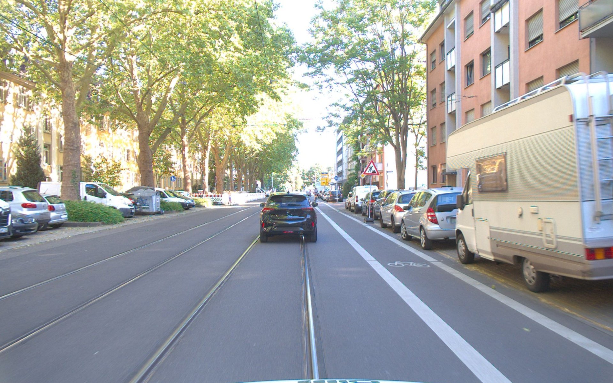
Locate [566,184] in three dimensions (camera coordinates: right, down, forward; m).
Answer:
(3.41, -0.05, 6.89)

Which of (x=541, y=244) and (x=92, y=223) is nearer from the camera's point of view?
(x=541, y=244)

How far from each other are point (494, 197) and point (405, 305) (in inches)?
132

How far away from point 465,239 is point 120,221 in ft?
61.2

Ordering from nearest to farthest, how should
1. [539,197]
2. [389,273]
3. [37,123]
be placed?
1. [539,197]
2. [389,273]
3. [37,123]

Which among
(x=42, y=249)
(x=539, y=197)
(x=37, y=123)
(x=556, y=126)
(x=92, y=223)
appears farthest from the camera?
(x=37, y=123)

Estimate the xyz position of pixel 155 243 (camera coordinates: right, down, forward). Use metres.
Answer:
(-4.66, 1.56, 15.33)

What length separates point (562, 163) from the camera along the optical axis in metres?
6.93

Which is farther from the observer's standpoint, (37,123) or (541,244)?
(37,123)

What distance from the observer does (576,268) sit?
22.3ft

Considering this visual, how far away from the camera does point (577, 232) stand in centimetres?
673

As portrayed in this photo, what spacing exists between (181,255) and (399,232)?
9.20 meters

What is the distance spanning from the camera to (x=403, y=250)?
526 inches

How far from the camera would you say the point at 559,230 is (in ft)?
23.4

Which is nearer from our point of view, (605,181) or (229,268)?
(605,181)

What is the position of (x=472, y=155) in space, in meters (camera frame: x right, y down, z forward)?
(3.19, -0.61, 10.18)

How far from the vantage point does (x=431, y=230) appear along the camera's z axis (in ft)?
44.9

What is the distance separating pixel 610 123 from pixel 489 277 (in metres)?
3.74

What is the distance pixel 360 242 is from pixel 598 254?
9.19 m

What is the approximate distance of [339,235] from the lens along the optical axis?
17.3 meters

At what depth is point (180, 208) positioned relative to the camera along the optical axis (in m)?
38.1

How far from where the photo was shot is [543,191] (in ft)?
24.6

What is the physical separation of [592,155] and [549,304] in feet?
6.97
